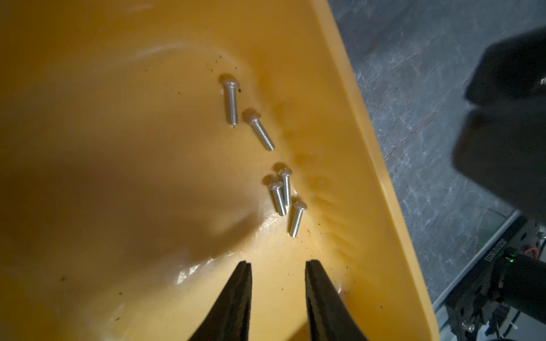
Which way and how far, horizontally and vertically, to line the fingers up with the screw at pixel 300,206? Reply in plain English.
Answer: Move 1.9 centimetres right and 0.3 centimetres up.
What's the remaining forward stroke to the screw at pixel 300,206? Reply in plain English.
Answer: Close to 4.7 centimetres.
